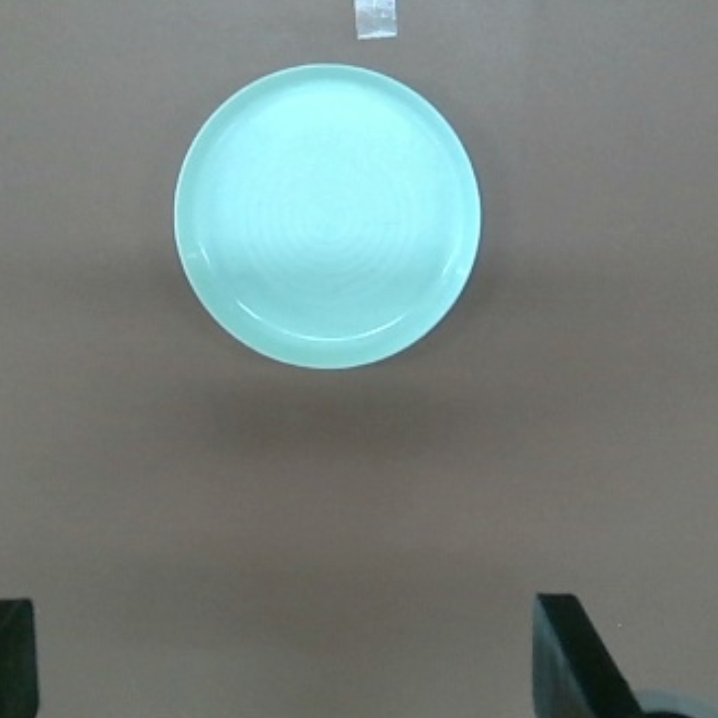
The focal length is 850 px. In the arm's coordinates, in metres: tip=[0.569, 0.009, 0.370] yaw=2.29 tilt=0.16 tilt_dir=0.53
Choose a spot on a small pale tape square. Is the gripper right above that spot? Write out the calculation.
Small pale tape square: pixel (378, 22)
Spot straight below the gripper: (339, 249)
Error right in the picture ≈ 0.025 m
Error up in the picture ≈ 0.136 m
Picture right, in the arm's axes = (cos(yaw), sin(yaw)) = (cos(2.29), sin(2.29)) = (-0.659, 0.752)
Picture up, in the arm's axes = (-sin(yaw), cos(yaw)) = (-0.752, -0.659)
Move = error right × picture right + error up × picture up = 0.025 × (-0.659, 0.752) + 0.136 × (-0.752, -0.659) = (-0.119, -0.071) m
New position = tip + move = (0.569, 0.009) + (-0.119, -0.071) = (0.450, -0.062) m
Distance to move = √((-0.119)² + (-0.071)²) = 0.139 m
Lined up (within 0.02 m)? 0.139 ≥ 0.02, so no
